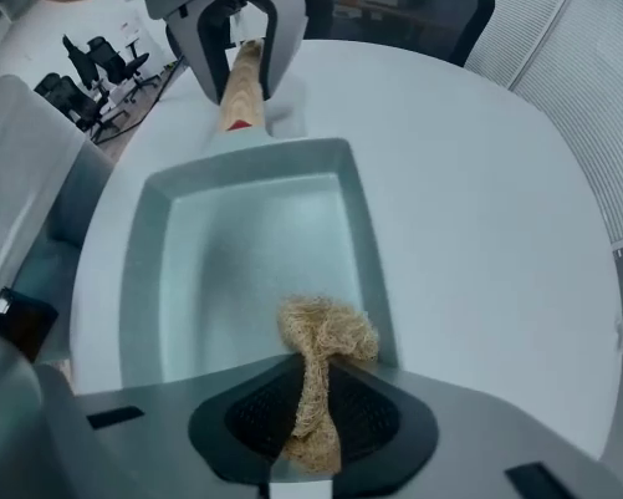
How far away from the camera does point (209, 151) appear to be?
125 millimetres

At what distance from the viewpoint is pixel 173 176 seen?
133mm

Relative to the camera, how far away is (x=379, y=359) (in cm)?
10.4

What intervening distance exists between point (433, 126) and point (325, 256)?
0.662 feet

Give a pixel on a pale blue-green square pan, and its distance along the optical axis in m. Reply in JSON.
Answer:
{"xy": [236, 245], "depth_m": 0.133}

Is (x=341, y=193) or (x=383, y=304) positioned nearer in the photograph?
(x=383, y=304)

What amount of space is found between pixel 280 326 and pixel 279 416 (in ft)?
0.178

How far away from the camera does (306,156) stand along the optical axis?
0.131 metres

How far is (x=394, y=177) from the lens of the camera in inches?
5.95

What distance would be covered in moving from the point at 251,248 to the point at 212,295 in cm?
4.3

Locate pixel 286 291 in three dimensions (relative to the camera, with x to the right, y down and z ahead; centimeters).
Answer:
(-1.6, 2.7, 11.9)

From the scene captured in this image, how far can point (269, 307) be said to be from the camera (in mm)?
116

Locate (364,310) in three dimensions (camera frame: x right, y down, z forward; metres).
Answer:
(0.033, 0.038, 0.110)

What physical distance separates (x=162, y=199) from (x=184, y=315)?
0.104 metres

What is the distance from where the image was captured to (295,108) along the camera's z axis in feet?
0.612

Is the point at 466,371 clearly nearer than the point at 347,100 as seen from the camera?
Yes

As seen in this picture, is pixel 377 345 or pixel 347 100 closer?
pixel 377 345

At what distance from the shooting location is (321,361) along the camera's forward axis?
0.100 meters
